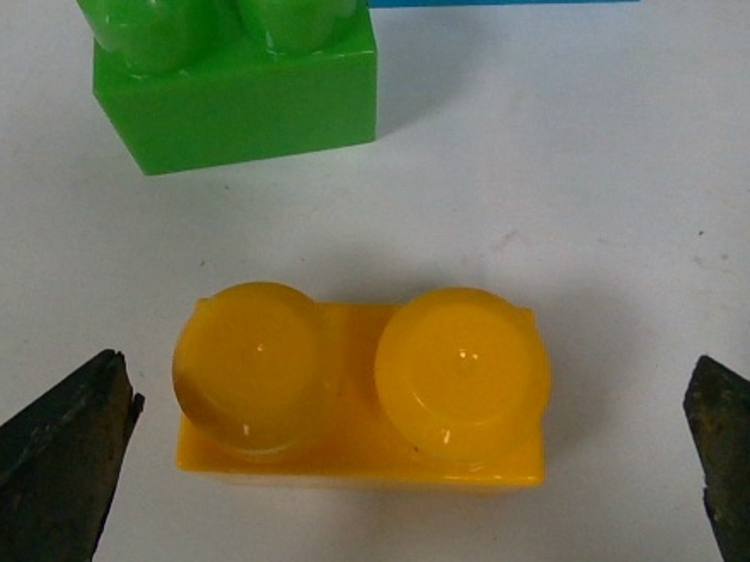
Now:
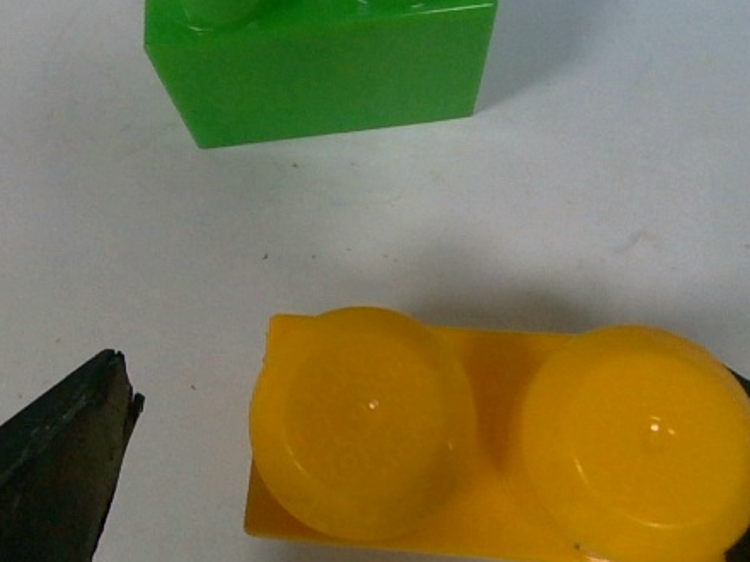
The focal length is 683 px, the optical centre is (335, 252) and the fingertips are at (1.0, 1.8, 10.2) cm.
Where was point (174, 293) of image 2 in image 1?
[125, 297]
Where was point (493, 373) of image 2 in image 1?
[366, 337]
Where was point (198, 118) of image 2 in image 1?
[142, 150]
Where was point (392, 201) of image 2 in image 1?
[308, 214]
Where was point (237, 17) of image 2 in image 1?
[170, 66]
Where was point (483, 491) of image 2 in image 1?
[357, 422]
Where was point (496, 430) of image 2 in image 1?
[368, 378]
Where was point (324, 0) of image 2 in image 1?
[240, 51]
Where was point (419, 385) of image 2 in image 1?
[295, 333]
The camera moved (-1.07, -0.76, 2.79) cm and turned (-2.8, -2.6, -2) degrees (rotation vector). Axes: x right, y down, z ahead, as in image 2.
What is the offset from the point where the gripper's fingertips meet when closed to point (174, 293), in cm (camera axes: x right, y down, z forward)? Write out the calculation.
Same point in image 1: (125, 297)
Lens distortion: small
Without the rotation = (125, 297) rotated by (2.8, 2.6, 2) degrees = (158, 256)
Disparity in y = 256 − 293 = -37 px
Pixels from centre = 256 − 252 = 4 px
Depth = (focal length × move down − pixels from centre × move ahead) ÷ disparity = (683 × (-0.76) − 4 × 2.79) ÷ (-37) = (-519.08 − 11.16) ÷ (-37) = -530.24 ÷ (-37) = 14.3 cm
Right of the camera = (x − centre x) × depth ÷ focal length = (174 − 335) × 14.3 ÷ 683 = -3.4 cm
Down from the camera = (y − centre y) × depth ÷ focal length = (293 − 252) × 14.3 ÷ 683 = 0.9 cm
Offset = (right, down, depth) − fingertips = (-3.4, 0.9, 14.3) − (1.0, 1.8, 10.2) = (-4.4, -0.9, 4.1) cm
Between the fingers? no
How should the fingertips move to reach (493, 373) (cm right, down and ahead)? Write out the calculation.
Same point in image 1: (366, 337)
Lens distortion: small
Without the rotation = (366, 337) rotated by (2.8, 2.6, 2) degrees = (395, 305)
Disparity in x = 395 − 493 = -98 px
Pixels from centre = 395 − 335 = 60 px
Depth = (focal length × move right − pixels from centre × move ahead) ÷ disparity = (683 × (-1.07) − 60 × 2.79) ÷ (-98) = (-730.81 − 167.4) ÷ (-98) = -898.21 ÷ (-98) = 9.2 cm
Right of the camera = (x − centre x) × depth ÷ focal length = (493 − 335) × 9.2 ÷ 683 = 2.1 cm
Down from the camera = (y − centre y) × depth ÷ focal length = (373 − 252) × 9.2 ÷ 683 = 1.6 cm
Offset = (right, down, depth) − fingertips = (2.1, 1.6, 9.2) − (1.0, 1.8, 10.2) = (1.1, -0.2, -1.0) cm
Between the fingers? yes
